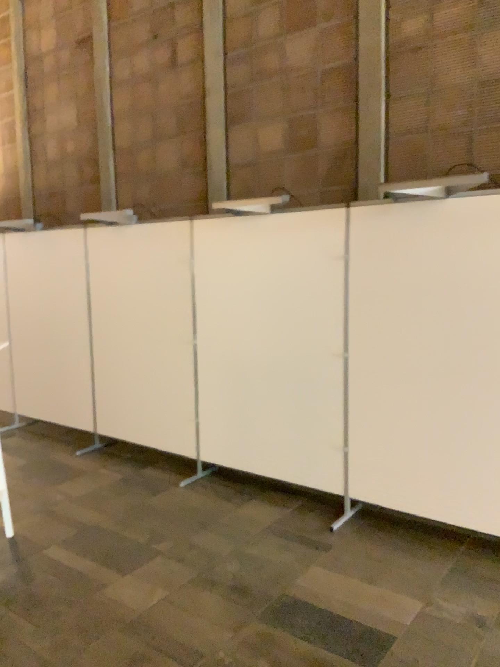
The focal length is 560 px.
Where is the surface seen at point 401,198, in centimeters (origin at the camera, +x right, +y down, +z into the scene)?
(88, -74, 323)

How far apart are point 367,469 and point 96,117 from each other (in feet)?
12.3

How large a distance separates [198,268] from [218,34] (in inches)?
66.5

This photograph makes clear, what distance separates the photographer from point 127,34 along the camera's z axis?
15.0 ft

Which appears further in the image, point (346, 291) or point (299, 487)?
point (299, 487)

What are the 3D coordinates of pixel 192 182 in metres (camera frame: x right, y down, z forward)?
(-0.44, -1.11, 4.34)

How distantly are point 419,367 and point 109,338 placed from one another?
2668 millimetres

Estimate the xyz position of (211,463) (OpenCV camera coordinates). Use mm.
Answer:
(-287, 1039, 4234)

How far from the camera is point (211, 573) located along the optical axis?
292cm

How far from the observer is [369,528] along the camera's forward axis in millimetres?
3389

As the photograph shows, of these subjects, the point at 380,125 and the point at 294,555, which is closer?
the point at 294,555

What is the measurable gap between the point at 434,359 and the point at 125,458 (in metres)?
2.69

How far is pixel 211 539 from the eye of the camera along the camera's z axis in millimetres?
3268

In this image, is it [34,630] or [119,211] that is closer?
[34,630]

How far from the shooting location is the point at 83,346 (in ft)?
16.2

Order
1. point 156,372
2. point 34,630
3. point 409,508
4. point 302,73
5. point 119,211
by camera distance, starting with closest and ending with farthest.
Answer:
1. point 34,630
2. point 409,508
3. point 302,73
4. point 156,372
5. point 119,211

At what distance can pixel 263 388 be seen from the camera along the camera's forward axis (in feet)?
12.6

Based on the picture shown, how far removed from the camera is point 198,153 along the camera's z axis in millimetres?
4289

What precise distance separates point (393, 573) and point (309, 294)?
165 cm

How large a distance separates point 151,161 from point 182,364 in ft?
5.53

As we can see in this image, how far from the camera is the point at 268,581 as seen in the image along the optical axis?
2844 mm

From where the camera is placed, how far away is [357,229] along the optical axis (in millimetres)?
3324

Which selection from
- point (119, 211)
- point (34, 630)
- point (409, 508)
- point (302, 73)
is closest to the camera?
point (34, 630)
